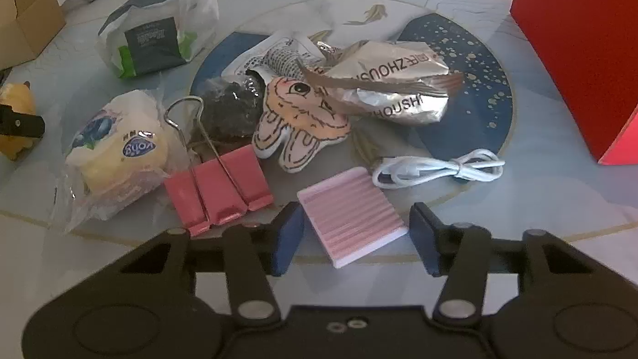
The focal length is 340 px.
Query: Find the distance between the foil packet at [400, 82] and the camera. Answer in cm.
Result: 16 cm.
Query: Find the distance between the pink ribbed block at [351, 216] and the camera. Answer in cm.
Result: 13 cm.
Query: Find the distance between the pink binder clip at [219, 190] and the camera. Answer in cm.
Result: 15 cm.
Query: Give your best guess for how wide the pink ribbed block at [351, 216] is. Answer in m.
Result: 0.03 m.
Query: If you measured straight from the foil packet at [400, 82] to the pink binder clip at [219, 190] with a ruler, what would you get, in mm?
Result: 100 mm.
